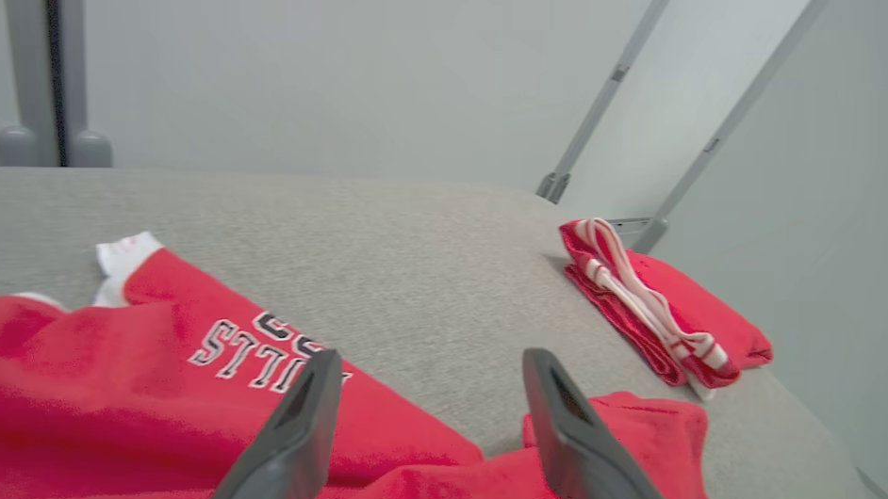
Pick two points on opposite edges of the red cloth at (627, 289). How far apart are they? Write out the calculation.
Actual size ≈ 16.2 cm
Edge pixels: (563, 239), (737, 375)
Size in pixels = sqrt((737 - 563)^2 + (375 - 239)^2) = 221 px
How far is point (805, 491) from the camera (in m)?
0.305
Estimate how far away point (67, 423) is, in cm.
10.9
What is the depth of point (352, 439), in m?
0.157
